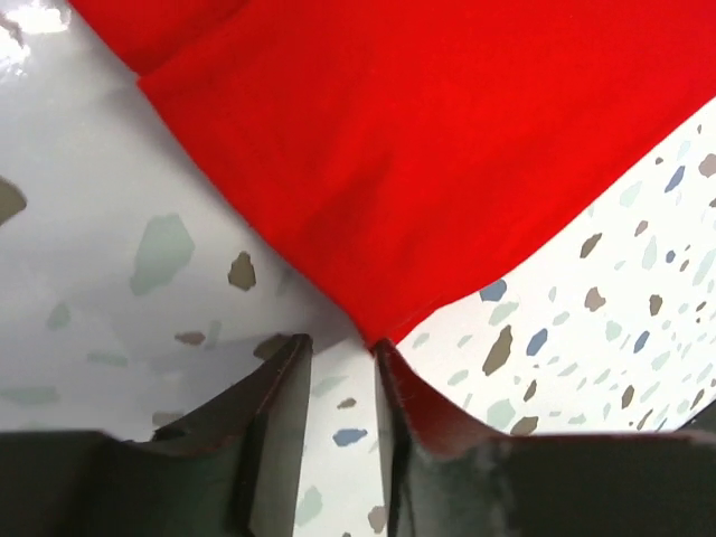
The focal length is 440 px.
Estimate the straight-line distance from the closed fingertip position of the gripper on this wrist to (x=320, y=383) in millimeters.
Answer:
25

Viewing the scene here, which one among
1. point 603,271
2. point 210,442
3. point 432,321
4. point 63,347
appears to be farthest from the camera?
point 603,271

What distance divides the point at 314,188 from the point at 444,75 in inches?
2.14

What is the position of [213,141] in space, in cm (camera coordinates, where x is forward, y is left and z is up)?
(11.3, 4.0, 3.4)

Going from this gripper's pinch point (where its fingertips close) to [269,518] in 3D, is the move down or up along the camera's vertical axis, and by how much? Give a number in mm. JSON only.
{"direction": "down", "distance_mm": 21}

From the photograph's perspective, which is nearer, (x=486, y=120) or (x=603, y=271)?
(x=486, y=120)

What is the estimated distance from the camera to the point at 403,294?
0.159m

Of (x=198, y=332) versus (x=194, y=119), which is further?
(x=198, y=332)

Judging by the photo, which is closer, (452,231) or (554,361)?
(452,231)

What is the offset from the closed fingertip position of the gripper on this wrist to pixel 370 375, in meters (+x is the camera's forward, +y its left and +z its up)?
(0.026, -0.010, -0.017)

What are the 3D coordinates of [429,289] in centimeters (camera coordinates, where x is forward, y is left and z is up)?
(16.4, -2.4, -0.6)

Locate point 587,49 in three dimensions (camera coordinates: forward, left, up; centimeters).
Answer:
(15.6, -8.0, 8.0)

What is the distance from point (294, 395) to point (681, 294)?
0.270 meters

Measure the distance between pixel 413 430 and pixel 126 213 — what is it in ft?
0.298

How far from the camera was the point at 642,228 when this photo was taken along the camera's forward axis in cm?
22.3

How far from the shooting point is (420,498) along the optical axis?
2.09 inches

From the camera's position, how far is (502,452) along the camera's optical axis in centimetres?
3.3

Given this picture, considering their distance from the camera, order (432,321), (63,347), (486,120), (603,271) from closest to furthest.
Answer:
(63,347)
(486,120)
(432,321)
(603,271)

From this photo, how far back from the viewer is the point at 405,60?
12.8 cm

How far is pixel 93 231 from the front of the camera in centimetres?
11.0

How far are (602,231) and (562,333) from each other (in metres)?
0.056

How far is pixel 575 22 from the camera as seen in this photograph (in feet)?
0.490

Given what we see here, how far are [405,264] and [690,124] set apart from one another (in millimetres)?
167

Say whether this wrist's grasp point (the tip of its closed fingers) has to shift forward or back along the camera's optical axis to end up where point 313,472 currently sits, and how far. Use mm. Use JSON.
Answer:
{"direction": "forward", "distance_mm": 32}

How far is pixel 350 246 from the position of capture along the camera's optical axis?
14.3 cm

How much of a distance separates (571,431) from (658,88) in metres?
0.199

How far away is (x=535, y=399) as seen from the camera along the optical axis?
238 millimetres
